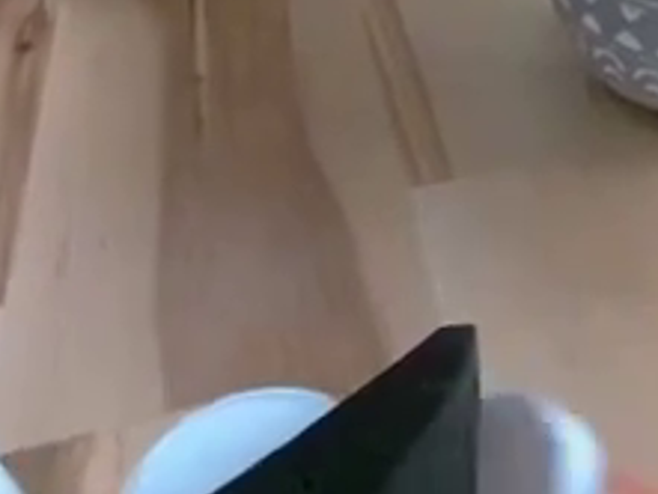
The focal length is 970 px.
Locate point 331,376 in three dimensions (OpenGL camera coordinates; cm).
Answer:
(0.2, -2.5, -19.2)

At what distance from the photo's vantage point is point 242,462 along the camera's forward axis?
0.351 ft

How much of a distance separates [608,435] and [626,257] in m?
0.044

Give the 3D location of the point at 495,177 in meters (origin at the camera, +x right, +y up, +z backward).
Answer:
(0.039, 0.016, -0.222)

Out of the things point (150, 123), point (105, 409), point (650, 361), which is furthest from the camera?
point (150, 123)

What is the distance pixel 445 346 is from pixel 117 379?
118mm

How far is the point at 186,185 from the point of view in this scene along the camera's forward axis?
244mm

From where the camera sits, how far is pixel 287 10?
0.964 feet

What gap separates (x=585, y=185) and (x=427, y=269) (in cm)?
4.2

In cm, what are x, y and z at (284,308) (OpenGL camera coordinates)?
(-0.8, -1.2, -20.8)

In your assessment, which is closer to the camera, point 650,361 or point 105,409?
point 650,361

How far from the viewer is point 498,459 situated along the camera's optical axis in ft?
0.368

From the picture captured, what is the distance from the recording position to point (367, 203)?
0.225 m

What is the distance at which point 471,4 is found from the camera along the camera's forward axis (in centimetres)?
27.6

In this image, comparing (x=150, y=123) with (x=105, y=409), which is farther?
(x=150, y=123)

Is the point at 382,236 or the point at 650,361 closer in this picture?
the point at 650,361

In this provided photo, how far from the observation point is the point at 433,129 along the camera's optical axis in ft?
0.785

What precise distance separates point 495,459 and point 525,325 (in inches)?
3.14

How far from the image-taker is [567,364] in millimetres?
180

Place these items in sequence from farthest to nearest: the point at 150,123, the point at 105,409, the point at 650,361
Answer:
the point at 150,123 > the point at 105,409 > the point at 650,361

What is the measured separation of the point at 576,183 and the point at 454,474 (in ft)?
0.454

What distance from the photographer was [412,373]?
0.302ft

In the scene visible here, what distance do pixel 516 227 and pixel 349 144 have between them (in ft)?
0.173
